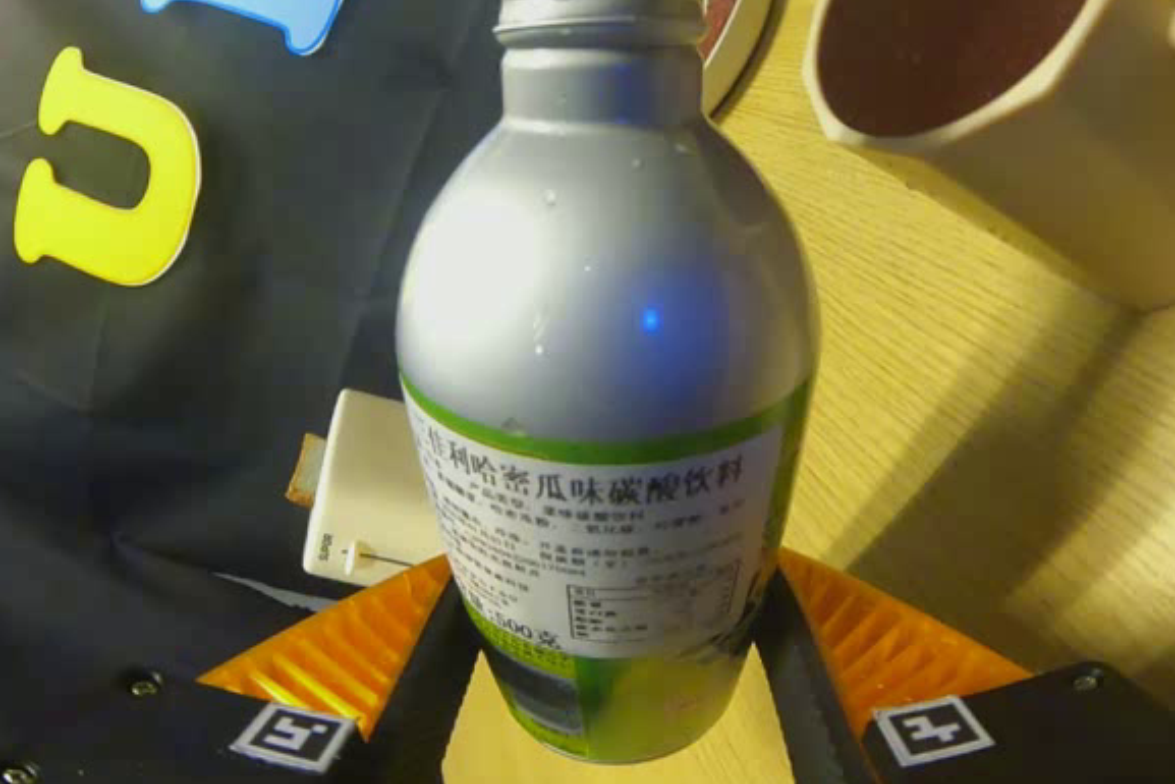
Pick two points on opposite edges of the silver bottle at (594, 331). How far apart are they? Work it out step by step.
Physical span ~ 5.7 cm
Edges: (400, 292), (813, 376)
Apparent span = sqrt((813 - 400)**2 + (376 - 292)**2) = 421 px
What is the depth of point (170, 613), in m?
0.696
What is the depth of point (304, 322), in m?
0.755
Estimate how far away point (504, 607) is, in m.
0.100
